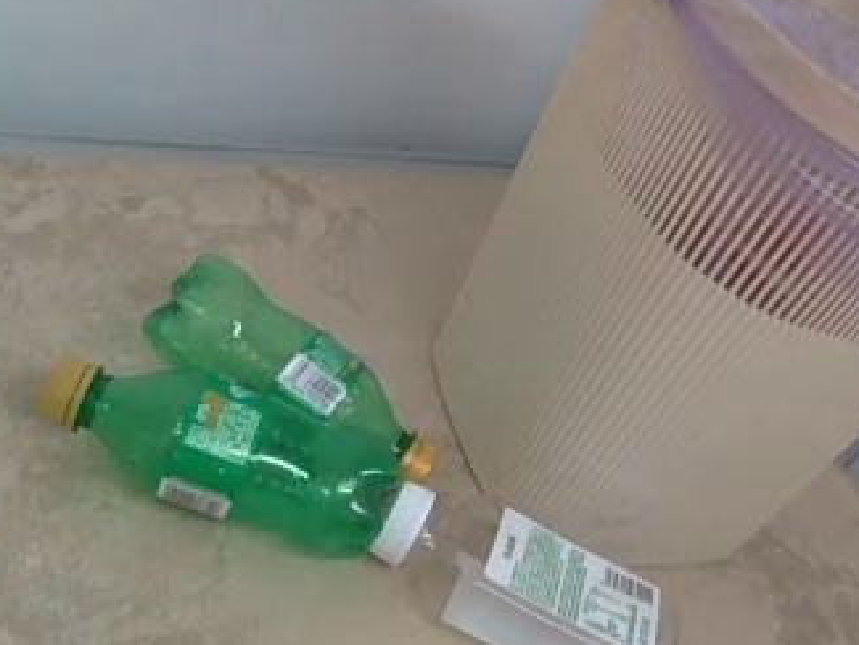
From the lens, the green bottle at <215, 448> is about 446mm away.
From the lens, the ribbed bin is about 437mm away.
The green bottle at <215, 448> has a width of 57mm.
